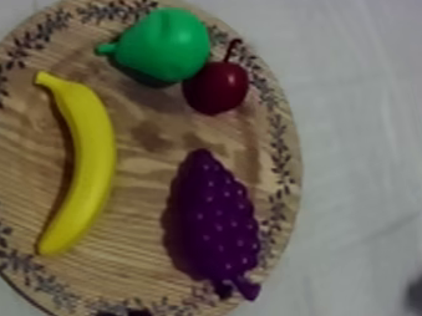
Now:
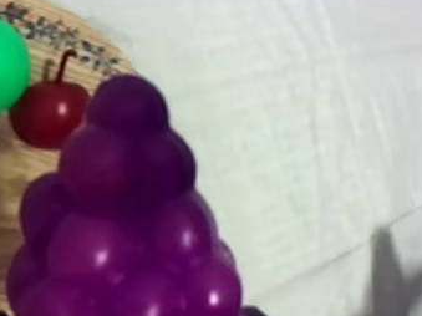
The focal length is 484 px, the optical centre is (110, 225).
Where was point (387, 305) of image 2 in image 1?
out of view
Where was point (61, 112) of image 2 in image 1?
[231, 83]
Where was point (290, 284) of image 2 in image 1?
[376, 238]
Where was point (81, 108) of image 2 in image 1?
[245, 82]
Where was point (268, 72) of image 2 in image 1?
[346, 79]
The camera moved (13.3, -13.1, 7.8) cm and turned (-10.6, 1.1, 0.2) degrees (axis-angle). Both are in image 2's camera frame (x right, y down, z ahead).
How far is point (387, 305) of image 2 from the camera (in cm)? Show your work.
Same point in image 1: out of view, so can't triangulate
Depth ≈ 45.1 cm
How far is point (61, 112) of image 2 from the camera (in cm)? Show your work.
Same point in image 1: (231, 83)
Lens distortion: too large to triangulate
Depth ≈ 30.4 cm
